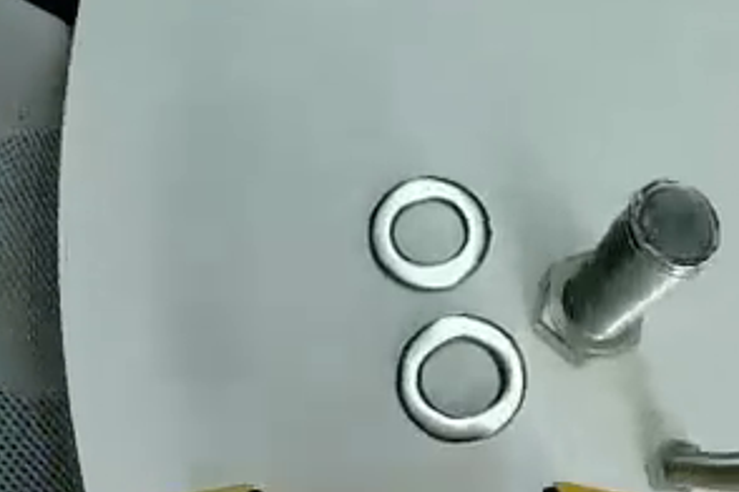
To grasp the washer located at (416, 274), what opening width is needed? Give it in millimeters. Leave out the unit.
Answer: 36
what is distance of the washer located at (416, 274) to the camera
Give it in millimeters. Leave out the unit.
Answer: 157
